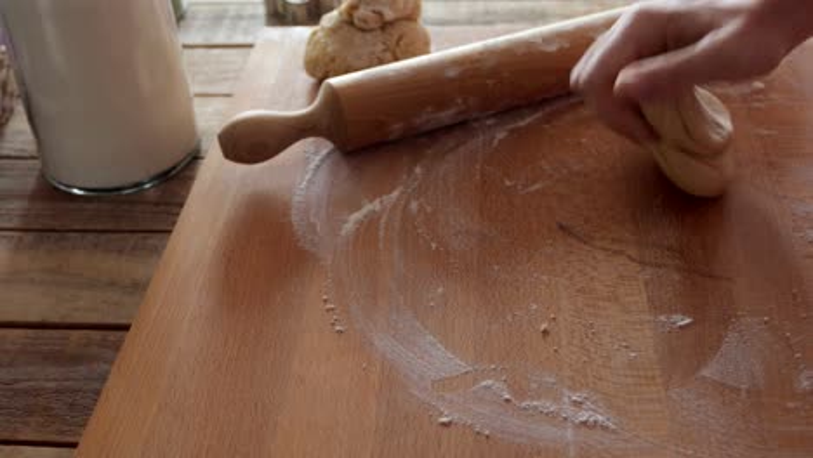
How far from the camera would you say the wooden rolling pin is in centimetres? Just the number.
108.9
Straight-line distance, the rolling pin handle near (271, 130) to the wooden rolling pin near (424, 92) in centimetres? Just the number.
12.4
distance from camera to the ball of dough near (360, 45) in centimetres? Just the number.
114.7
Give me the depth of point (238, 252). (in centimetres) Just the number.
101.6
What's the distance from my viewpoint to the rolling pin handle in centimetres? Just the number.
107.1
the depth at point (230, 202) in centimetres? Just the number.
106.2
How far away does point (176, 134) sit from the point where this was shot in centimetres? Just the number.
119.1
